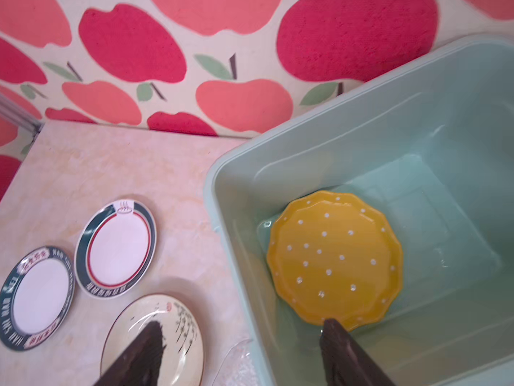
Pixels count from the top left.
Suppose the right side of the image were blacked out. Would the part of the plastic bin at (x=452, y=140) be hidden?
yes

For someone facing the lens head-on, which arm, right or left, would have to reach across their body to touch the plastic bin at (x=452, y=140)?
right

